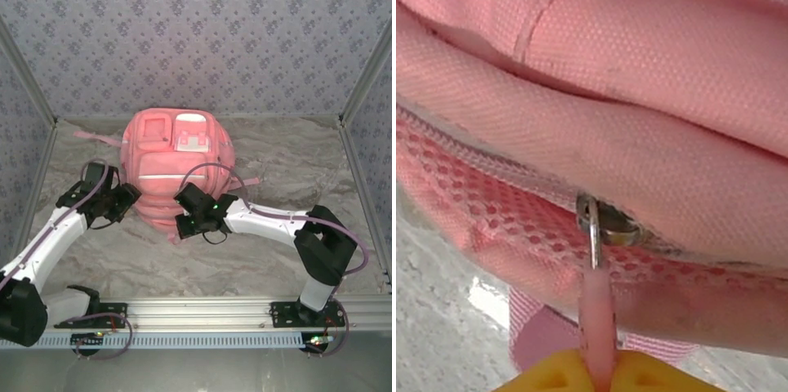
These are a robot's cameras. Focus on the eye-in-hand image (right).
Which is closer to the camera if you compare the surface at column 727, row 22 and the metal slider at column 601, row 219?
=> the surface at column 727, row 22
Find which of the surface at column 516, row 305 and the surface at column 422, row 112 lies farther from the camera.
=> the surface at column 516, row 305
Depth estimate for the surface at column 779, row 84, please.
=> approx. 6.9 cm
